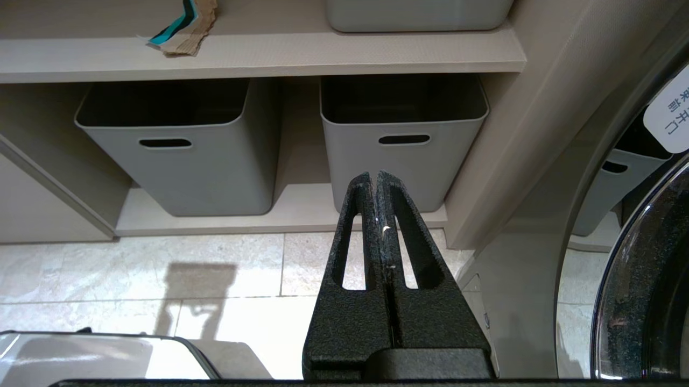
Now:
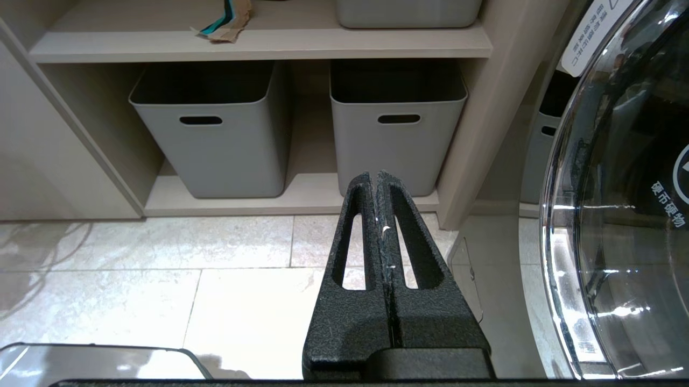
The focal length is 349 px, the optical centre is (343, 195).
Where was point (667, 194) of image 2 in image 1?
out of view
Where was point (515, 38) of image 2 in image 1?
[562, 56]
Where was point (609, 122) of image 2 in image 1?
out of view
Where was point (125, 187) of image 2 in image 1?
[89, 211]
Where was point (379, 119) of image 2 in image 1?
[380, 140]
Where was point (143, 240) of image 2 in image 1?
[117, 264]
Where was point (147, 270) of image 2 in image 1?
[121, 300]
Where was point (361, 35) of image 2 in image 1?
[358, 42]
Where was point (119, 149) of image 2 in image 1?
[76, 169]
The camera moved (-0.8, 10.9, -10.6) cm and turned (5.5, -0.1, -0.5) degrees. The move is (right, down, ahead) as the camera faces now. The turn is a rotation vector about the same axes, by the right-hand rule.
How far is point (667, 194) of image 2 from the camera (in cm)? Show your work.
In image 1: out of view, so can't triangulate
Estimated depth ≈ 29.4 cm
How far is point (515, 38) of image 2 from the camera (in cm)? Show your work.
In image 1: (562, 56)
Lens distortion: small
Corrected for the turn = (562, 56) rotated by (-5.5, 0.1, 0.5) degrees = (557, 95)
Shift in y = 95 − 38 = 57 px
Pixels from centre = 95 − 195 = -100 px
Depth = (focal length × move down − pixels from centre × move ahead) ÷ shift = (349 × 10.9 − (-100) × (-10.6)) ÷ 57 = (3804.1 − 1060) ÷ 57 = 2744.1 ÷ 57 = 48.1 cm
